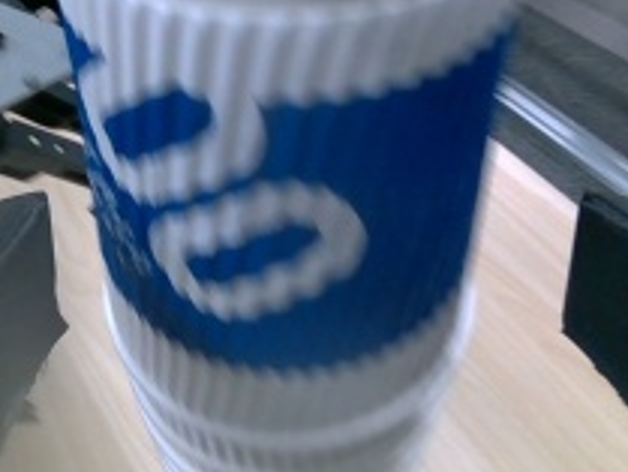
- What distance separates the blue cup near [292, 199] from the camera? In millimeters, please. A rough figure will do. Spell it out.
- seventy-seven millimetres
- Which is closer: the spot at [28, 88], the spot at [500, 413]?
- the spot at [28, 88]
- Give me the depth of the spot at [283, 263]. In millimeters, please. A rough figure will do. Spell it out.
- eighty-four millimetres
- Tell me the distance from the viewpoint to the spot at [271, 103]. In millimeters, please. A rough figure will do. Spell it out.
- sixty-eight millimetres
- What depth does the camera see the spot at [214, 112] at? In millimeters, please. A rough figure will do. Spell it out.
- sixty-nine millimetres
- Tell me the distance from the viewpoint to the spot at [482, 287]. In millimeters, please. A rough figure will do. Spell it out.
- four hundred eighty-four millimetres
